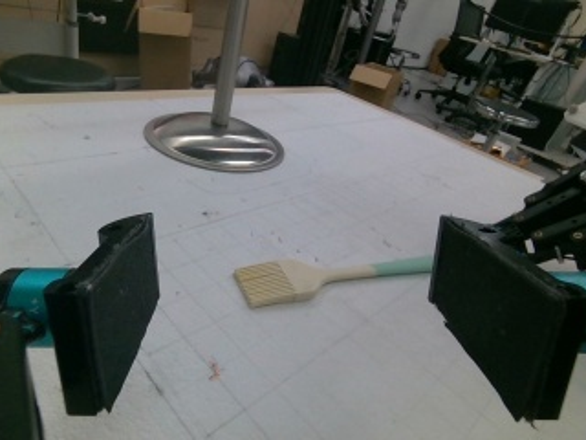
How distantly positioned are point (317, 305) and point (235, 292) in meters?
0.051

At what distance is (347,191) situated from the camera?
0.395 meters

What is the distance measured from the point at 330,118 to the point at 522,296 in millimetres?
547

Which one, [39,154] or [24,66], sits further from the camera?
[24,66]

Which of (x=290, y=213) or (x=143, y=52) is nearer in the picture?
(x=290, y=213)

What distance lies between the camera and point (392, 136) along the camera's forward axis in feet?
1.946

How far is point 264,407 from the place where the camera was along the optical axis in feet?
0.584

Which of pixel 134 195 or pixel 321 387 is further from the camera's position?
pixel 134 195

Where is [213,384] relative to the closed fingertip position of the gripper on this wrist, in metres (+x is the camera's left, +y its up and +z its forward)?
(0.036, -0.068, 0.067)

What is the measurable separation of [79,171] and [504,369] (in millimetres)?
313

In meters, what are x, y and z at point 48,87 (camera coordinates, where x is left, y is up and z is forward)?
(0.659, 0.359, 1.011)

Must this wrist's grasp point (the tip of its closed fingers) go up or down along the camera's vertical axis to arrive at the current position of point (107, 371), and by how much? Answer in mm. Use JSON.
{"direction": "down", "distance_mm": 20}

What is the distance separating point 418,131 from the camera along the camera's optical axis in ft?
2.149

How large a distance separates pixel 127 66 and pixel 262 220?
2.591m

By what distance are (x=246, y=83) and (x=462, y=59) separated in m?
2.138

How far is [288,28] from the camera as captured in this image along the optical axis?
3.259 metres

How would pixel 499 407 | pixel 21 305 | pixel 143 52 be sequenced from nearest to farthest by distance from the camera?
pixel 21 305 < pixel 499 407 < pixel 143 52

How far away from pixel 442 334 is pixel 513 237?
113mm

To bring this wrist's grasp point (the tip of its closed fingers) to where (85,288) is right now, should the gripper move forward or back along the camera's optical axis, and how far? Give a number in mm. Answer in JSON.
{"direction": "back", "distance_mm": 50}

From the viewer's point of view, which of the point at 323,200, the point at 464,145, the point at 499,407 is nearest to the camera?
the point at 499,407

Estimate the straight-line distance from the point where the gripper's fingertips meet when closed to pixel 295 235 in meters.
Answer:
0.190

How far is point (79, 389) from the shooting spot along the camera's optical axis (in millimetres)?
66

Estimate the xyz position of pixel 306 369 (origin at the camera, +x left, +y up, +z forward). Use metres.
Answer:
(-0.007, -0.076, 0.202)

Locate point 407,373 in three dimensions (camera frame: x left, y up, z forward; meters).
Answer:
(-0.061, -0.082, 0.219)

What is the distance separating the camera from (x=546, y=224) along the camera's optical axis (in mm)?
321

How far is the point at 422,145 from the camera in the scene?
0.594 metres

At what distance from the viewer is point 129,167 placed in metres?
0.327
